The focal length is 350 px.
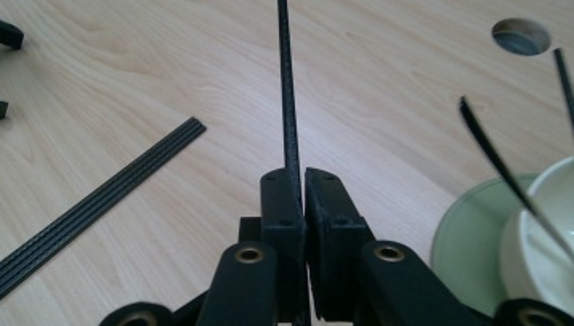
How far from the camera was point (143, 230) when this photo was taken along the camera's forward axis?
25.4 cm

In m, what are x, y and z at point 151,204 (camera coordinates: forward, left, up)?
(0.263, 0.105, -0.032)

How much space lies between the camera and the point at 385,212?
0.256m

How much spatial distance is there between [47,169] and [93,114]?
0.203ft

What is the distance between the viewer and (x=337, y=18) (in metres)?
0.356

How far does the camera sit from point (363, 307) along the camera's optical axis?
0.072 m

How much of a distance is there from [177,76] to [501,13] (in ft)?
1.045

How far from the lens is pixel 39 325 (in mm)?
222

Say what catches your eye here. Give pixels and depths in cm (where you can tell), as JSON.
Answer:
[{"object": "pale green plate", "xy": [475, 238], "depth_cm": 24.0}, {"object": "white bowl", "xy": [547, 220]}, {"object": "thin black rod", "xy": [286, 76]}, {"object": "spoon handle", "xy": [497, 159], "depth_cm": 16.5}]

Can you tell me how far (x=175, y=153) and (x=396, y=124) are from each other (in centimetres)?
18.4

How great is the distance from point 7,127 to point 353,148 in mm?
311

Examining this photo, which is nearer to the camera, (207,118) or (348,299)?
(348,299)

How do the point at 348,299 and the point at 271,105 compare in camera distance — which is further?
the point at 271,105

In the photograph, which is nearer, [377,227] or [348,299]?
[348,299]

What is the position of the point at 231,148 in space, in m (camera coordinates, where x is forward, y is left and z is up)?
(0.286, 0.046, 0.012)

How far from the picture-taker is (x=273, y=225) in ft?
0.249

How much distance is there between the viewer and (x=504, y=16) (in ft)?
1.145

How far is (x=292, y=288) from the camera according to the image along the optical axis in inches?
2.99
